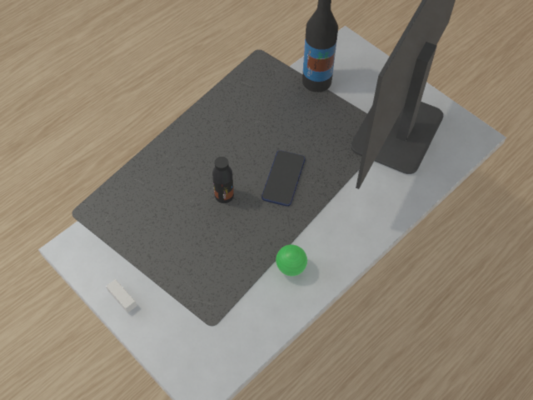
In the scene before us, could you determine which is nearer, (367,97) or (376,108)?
(376,108)

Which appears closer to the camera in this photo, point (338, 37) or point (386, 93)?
point (386, 93)

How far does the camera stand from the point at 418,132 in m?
1.702

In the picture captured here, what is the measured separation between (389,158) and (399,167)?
0.105 ft

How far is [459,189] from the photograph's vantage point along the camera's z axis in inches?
96.52

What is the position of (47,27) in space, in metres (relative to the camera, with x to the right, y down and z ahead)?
(-0.889, -0.703, 2.866)

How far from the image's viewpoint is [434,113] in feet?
5.691

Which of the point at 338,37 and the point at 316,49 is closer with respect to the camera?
the point at 316,49

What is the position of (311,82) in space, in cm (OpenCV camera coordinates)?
(11.3, -29.4, 175.6)

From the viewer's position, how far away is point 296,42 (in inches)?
111.36

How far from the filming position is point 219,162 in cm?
150.5

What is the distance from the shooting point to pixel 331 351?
213.4cm

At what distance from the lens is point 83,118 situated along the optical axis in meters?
2.612

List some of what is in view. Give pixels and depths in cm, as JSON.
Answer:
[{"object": "ball", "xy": [291, 260], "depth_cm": 145.8}, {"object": "phone", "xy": [283, 178], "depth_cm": 163.0}]

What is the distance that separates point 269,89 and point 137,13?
4.393ft

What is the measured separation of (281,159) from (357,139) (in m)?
0.192

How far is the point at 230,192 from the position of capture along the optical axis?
1.574 m

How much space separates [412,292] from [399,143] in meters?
0.717
